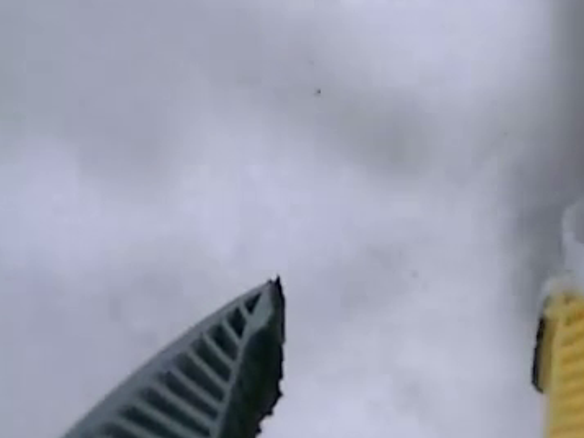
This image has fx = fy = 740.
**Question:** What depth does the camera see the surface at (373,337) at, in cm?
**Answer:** Estimated at 16.6 cm.

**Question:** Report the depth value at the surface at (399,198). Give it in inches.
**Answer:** The surface at (399,198) sits about 5.9 in away.

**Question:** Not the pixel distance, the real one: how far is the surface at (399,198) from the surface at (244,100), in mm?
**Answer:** Roughly 37 mm.

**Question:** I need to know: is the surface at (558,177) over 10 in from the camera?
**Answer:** No

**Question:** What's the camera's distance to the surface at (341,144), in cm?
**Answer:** I'd say 14.4 cm.

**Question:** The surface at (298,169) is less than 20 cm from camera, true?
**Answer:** Yes

